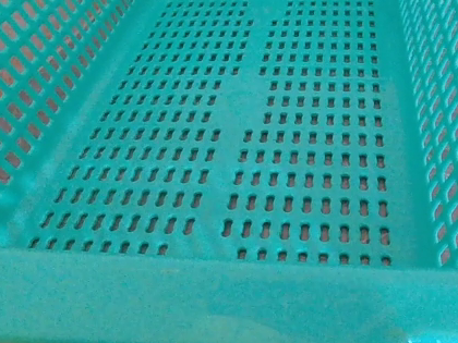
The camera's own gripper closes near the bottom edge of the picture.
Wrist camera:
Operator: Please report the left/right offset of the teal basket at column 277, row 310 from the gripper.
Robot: Left by 0.3 cm.
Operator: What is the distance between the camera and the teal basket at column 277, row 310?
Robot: About 6.2 cm.
